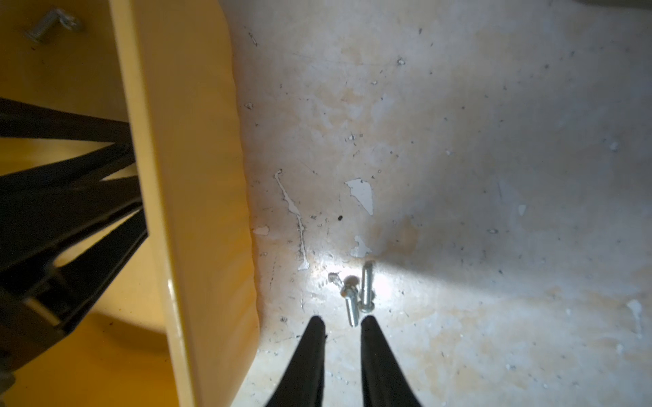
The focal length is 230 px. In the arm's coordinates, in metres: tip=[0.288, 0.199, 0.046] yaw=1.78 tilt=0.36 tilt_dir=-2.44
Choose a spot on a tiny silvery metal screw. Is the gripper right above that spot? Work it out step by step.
Tiny silvery metal screw: at (349, 293)
Going straight down, the gripper lands at: (349, 285)
Gap right in the picture ≈ 0.001 m
Gap up in the picture ≈ -0.005 m
Picture right, in the arm's axes = (cos(yaw), sin(yaw)) = (cos(1.78), sin(1.78)) = (-0.208, 0.978)
Picture up, in the arm's axes = (-sin(yaw), cos(yaw)) = (-0.978, -0.208)
Move = gap right × picture right + gap up × picture up = 0.001 × (-0.208, 0.978) + (-0.005) × (-0.978, -0.208) = (0.005, 0.002) m
Target = tip + move = (0.288, 0.199) + (0.005, 0.002) = (0.293, 0.201) m
Distance to move = √(0.005² + 0.002²) = 0.005 m
Lined up (within 0.02 m)? 0.005 < 0.02, so yes
